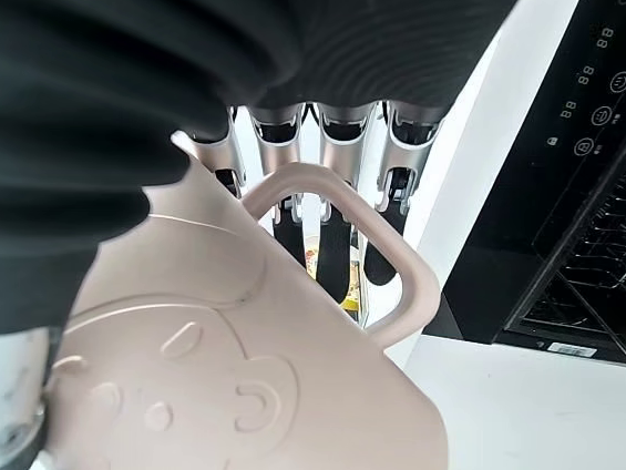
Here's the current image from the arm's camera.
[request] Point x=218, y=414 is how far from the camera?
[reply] 0.085 m
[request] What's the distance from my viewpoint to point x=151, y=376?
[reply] 0.082 m
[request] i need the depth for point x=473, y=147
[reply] 0.303 m
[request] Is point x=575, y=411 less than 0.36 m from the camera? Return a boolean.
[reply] False
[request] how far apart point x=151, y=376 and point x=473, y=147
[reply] 0.302 m
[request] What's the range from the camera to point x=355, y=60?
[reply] 0.072 m
